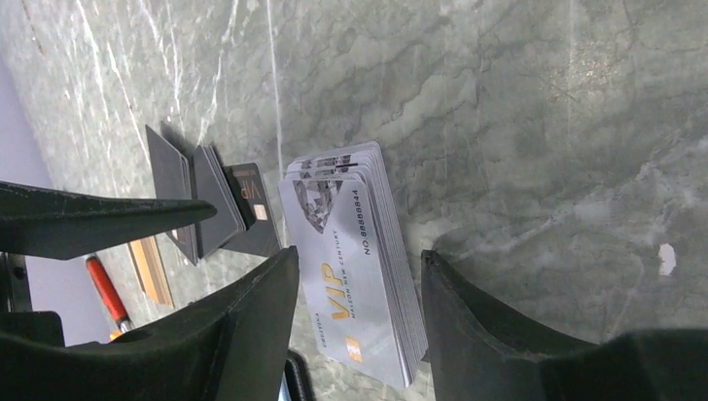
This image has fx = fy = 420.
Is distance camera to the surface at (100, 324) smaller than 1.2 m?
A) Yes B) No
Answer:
A
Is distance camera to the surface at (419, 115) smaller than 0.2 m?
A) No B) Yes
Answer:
B
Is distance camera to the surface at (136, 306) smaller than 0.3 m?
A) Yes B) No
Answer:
B
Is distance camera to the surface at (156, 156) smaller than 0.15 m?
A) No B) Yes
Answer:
A
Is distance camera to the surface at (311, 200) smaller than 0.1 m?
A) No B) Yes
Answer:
A
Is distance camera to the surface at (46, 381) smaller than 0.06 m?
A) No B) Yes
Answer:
B
